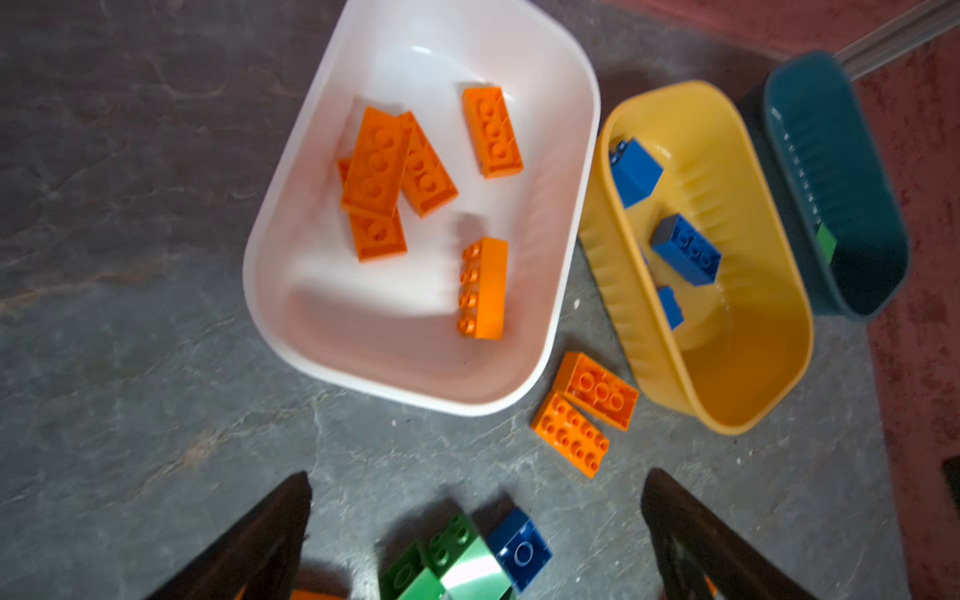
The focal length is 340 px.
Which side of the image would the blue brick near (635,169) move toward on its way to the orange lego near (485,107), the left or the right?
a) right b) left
b
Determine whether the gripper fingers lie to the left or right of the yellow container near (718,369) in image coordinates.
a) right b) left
b
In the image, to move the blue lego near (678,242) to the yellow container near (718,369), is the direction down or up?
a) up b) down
b
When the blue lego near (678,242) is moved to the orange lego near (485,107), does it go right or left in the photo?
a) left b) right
a
